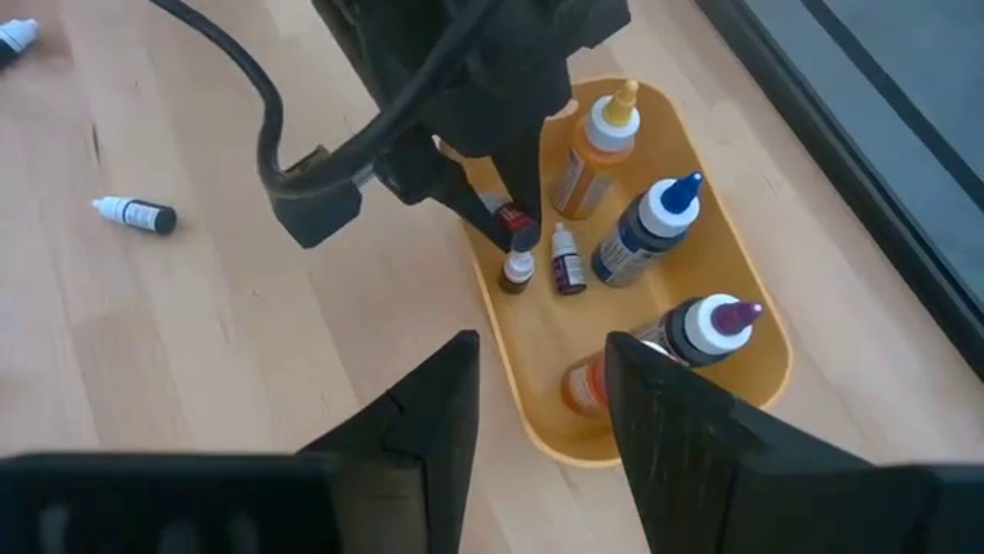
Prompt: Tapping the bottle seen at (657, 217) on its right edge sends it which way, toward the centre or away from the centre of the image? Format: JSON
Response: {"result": "toward the centre"}

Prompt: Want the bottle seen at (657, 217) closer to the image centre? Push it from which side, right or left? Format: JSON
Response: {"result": "right"}

